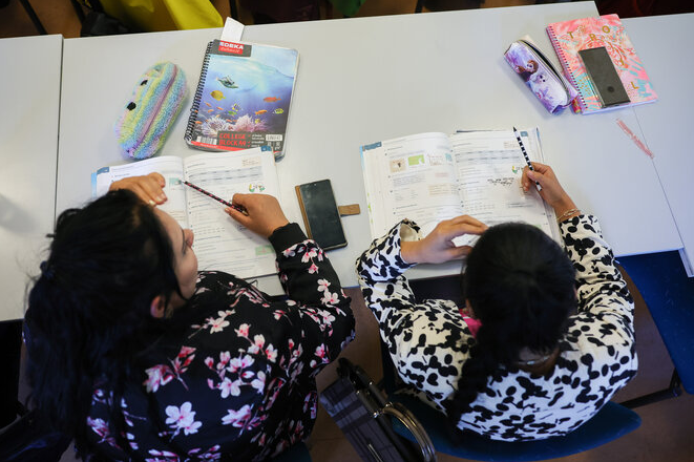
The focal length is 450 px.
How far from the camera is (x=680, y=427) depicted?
1.66 metres

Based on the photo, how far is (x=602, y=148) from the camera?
3.85 feet

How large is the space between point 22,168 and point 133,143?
29 cm

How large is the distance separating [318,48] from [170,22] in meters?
0.57

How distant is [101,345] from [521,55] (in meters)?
1.16

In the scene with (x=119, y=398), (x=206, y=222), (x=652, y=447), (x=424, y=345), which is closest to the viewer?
(x=119, y=398)

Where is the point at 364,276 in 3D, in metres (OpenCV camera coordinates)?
(0.04, 0.10, 1.01)

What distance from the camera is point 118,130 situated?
1092 millimetres

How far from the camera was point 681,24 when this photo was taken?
4.28 ft

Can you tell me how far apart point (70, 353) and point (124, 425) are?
179 millimetres

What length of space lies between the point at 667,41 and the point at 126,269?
1.50 metres

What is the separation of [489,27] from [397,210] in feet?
2.05

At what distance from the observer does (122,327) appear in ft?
2.16

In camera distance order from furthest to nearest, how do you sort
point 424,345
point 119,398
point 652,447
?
point 652,447, point 424,345, point 119,398

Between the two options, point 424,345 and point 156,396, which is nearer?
point 156,396

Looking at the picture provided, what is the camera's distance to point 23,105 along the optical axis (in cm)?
115

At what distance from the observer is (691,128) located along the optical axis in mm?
1196

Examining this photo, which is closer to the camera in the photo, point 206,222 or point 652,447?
point 206,222

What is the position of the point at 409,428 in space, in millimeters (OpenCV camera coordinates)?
(109, 341, 784)

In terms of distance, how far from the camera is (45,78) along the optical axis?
46.6 inches

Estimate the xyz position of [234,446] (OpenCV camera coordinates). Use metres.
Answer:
(-0.20, 0.39, 0.81)

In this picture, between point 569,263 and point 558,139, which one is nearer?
point 569,263

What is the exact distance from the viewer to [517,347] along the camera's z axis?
69cm
